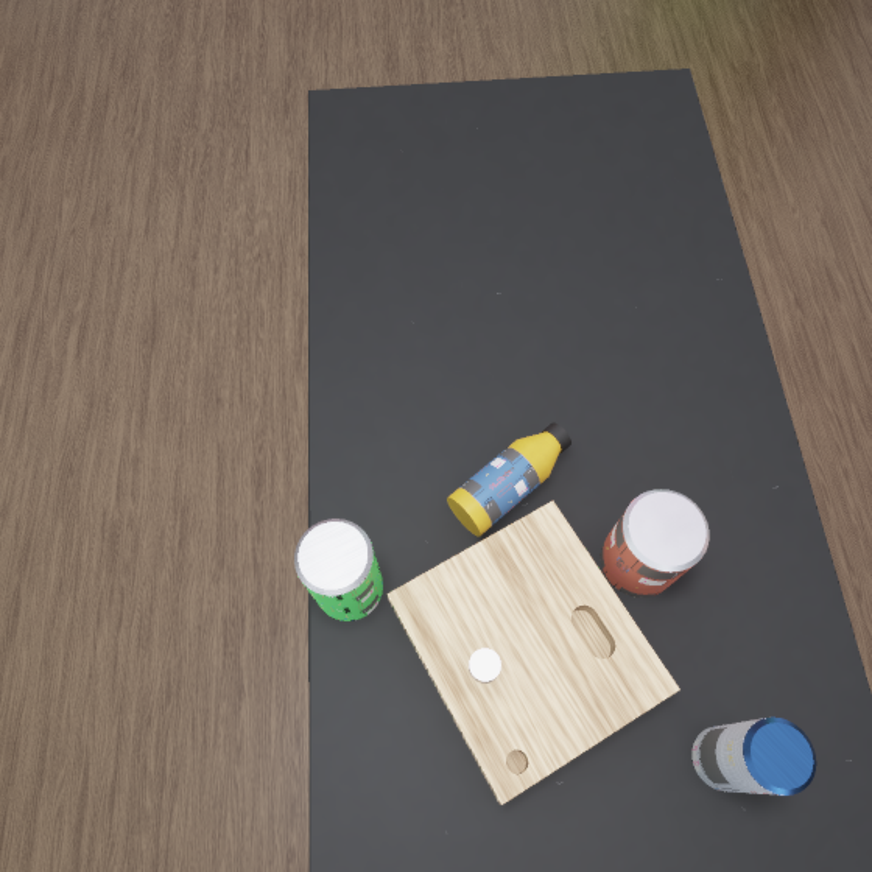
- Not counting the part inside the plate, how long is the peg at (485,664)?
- 2 cm
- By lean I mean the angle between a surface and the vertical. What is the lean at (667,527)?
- 90°
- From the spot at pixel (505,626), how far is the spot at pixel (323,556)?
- 18 cm
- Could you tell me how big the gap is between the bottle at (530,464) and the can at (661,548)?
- 8 cm
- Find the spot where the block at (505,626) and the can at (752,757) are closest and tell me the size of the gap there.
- 4 cm
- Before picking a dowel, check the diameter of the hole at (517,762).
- 2 cm
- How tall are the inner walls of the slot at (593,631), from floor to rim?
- 2 cm
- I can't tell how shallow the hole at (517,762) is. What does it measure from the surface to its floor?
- 2 cm
